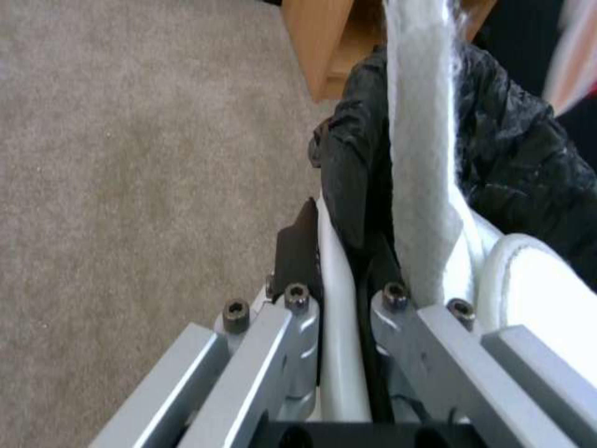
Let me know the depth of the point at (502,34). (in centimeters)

~70.8 cm.

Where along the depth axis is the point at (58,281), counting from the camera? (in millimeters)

~398 mm.

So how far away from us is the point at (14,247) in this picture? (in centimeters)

~39.8 cm.

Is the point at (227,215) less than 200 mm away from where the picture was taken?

No.

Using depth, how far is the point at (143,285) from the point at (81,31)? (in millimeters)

~439 mm.

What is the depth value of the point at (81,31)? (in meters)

~0.591 m.

